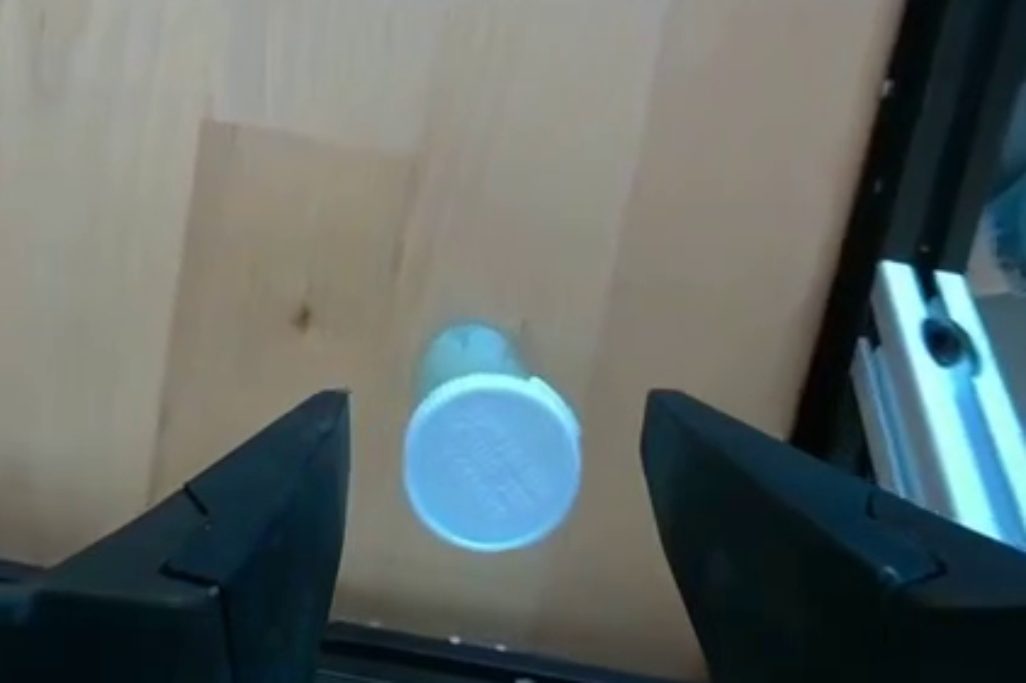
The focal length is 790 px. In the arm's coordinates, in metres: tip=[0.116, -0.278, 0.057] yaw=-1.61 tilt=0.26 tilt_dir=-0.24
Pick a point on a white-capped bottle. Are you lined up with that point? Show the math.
White-capped bottle: pixel (487, 460)
Where the gripper would land: (482, 411)
Gap right in the picture ≈ 0.000 m
Gap up in the picture ≈ -0.008 m
Picture right, in the arm's axes = (cos(yaw), sin(yaw)) = (cos(-1.61), sin(-1.61)) = (-0.039, -0.999)
Picture up, in the arm's axes = (-sin(yaw), cos(yaw)) = (0.999, -0.039)
Move = gap right · picture right + gap up · picture up = 0.000 · (-0.039, -0.999) + (-0.008) · (0.999, -0.039) = (-0.008, 0.000) m
New position = tip + move = (0.116, -0.278) + (-0.008, 0.000) = (0.108, -0.278) m
Distance to move = √((-0.008)² + 0.000²) = 0.008 m
Lined up (within 0.02 m)? 0.008 < 0.02, so yes
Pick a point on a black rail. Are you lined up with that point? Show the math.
Black rail: pixel (961, 120)
Where the gripper would land: (482, 411)
Gap right in the picture ≈ 0.113 m
Gap up in the picture ≈ 0.050 m
Picture right, in the arm's axes = (cos(yaw), sin(yaw)) = (cos(-1.61), sin(-1.61)) = (-0.039, -0.999)
Picture up, in the arm's axes = (-sin(yaw), cos(yaw)) = (0.999, -0.039)
Move = gap right · picture right + gap up · picture up = 0.113 · (-0.039, -0.999) + 0.050 · (0.999, -0.039) = (0.046, -0.115) m
New position = tip + move = (0.116, -0.278) + (0.046, -0.115) = (0.162, -0.393) m
Distance to move = √(0.046² + (-0.115)²) = 0.124 m
Lined up (within 0.02 m)? 0.124 ≥ 0.02, so no
